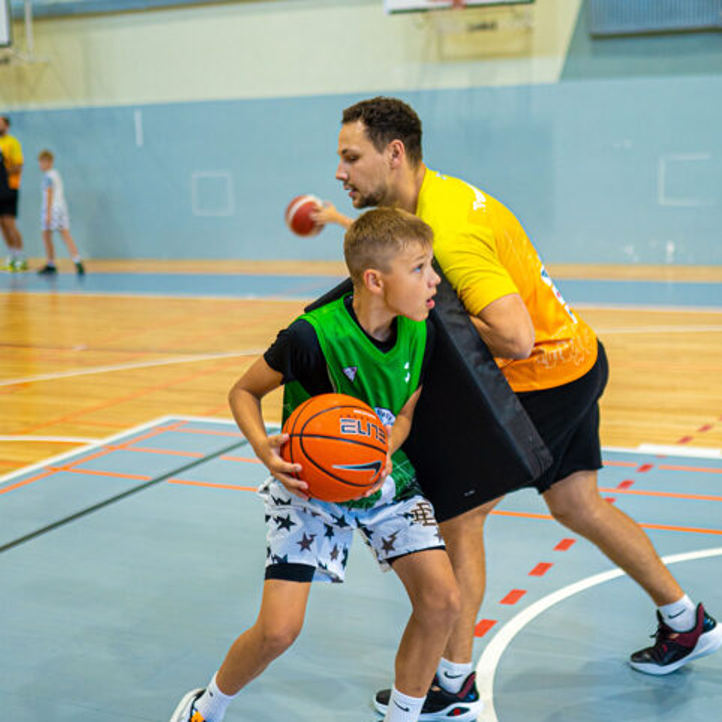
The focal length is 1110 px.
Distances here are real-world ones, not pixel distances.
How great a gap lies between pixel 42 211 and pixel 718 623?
1352 cm

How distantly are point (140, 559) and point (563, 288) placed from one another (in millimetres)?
8478

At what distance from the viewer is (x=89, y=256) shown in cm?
1670

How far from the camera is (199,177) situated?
15.8 m

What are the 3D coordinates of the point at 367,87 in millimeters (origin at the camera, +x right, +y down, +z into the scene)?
(90, -3563, 14606)

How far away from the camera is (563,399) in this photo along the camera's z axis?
301 centimetres

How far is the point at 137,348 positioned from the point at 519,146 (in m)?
6.64

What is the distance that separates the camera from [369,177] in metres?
2.84

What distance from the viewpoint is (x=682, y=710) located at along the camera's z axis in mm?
2967

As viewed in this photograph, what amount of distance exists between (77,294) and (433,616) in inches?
431

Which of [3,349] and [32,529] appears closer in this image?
[32,529]

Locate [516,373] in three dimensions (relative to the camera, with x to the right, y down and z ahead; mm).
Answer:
(418, 34, 2986)

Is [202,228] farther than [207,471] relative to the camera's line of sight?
Yes

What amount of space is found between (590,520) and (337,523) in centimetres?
85

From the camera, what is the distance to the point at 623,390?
7082 mm

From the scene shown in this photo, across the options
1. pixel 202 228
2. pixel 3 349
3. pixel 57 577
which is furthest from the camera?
pixel 202 228

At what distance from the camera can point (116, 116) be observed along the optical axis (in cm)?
1606

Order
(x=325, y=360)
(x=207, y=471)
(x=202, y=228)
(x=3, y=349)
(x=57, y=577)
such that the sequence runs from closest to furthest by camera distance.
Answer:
(x=325, y=360) → (x=57, y=577) → (x=207, y=471) → (x=3, y=349) → (x=202, y=228)

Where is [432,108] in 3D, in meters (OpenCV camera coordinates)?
(0.91, -3.23, 14.30)

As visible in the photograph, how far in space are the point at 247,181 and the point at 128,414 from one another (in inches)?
357

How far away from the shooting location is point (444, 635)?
8.56ft

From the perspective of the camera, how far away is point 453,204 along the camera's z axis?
281 cm

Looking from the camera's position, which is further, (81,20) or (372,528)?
(81,20)
